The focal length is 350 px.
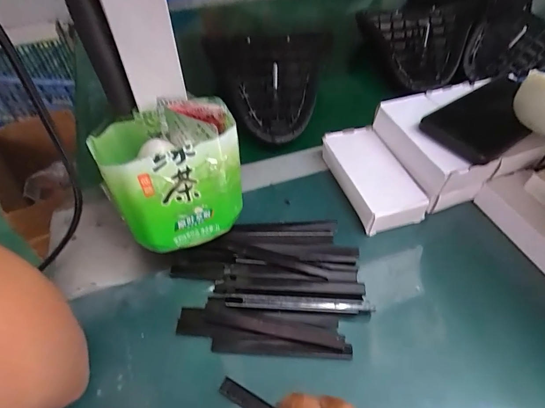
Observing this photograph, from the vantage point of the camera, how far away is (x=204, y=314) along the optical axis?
29.8 cm

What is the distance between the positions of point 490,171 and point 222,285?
28.7 cm

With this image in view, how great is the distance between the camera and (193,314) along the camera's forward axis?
299 millimetres

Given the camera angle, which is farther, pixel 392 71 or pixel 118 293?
pixel 392 71

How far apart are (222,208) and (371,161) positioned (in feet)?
0.649

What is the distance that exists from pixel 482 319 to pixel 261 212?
11.22 inches

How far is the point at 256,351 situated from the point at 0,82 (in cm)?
146.7

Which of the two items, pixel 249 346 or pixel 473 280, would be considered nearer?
pixel 249 346

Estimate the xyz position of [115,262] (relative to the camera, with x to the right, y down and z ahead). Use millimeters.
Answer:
(-151, 57, 340)

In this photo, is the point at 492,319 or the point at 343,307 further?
the point at 492,319

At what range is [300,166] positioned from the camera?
1.410 ft

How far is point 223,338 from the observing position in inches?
11.29

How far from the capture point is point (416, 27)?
1.981 ft

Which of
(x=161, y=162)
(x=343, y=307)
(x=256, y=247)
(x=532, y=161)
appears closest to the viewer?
(x=161, y=162)

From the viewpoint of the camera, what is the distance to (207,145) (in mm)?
250

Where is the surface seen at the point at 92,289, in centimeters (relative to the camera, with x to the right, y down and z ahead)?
(-16.2, 7.7, 31.7)

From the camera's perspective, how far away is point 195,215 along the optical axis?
0.282 m

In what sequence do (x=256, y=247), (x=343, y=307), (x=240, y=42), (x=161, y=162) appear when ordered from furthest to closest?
(x=240, y=42) → (x=256, y=247) → (x=343, y=307) → (x=161, y=162)

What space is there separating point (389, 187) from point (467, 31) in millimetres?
375

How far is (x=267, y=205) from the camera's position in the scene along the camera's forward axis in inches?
14.91

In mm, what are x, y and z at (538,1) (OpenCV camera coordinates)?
(786, -598, 1041)

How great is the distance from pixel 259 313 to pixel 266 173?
17.9 centimetres

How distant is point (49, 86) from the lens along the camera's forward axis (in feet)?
3.894
